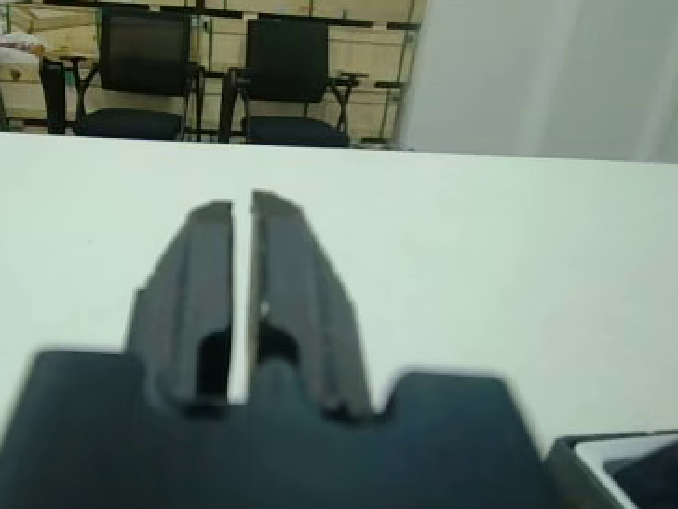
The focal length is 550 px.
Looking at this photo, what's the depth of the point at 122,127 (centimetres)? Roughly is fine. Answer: ~234 centimeters
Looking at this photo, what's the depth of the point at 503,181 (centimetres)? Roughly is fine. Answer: ~64 centimeters
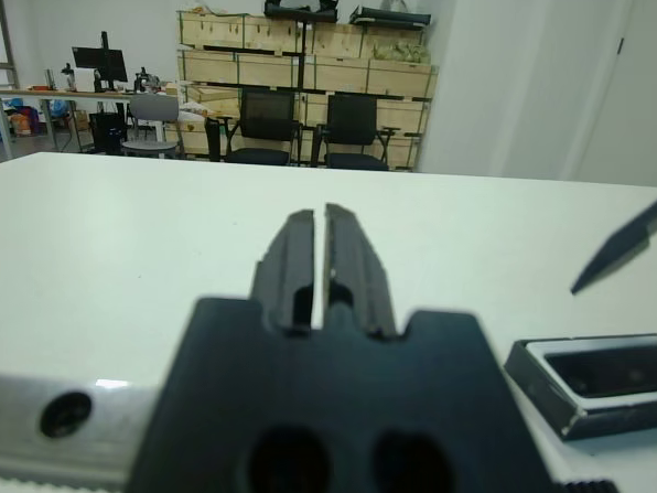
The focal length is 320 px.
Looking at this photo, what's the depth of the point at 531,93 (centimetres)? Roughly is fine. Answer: ~273 centimeters
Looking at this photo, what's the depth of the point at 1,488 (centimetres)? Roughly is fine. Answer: ~12 centimeters
